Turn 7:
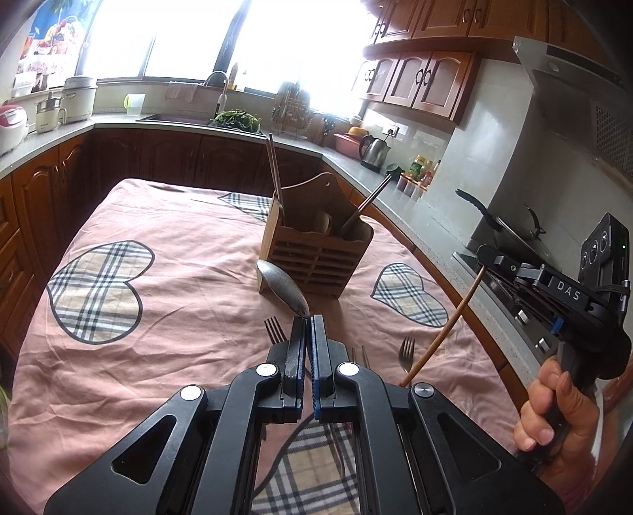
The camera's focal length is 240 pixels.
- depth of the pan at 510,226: 58.9 cm
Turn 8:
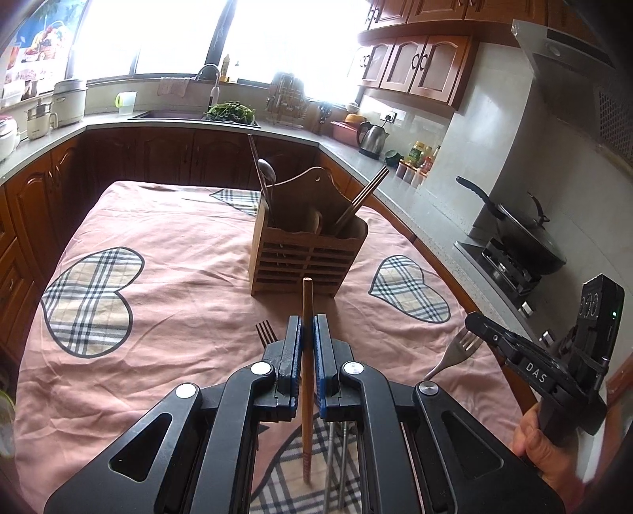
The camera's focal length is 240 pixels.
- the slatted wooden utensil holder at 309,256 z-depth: 33.6 cm
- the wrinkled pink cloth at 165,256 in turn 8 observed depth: 35.3 cm
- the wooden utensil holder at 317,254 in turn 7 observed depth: 35.0 cm
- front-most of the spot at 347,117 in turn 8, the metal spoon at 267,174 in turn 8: the metal spoon at 267,174 in turn 8
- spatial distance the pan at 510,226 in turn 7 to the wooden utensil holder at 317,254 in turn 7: 71.5 cm
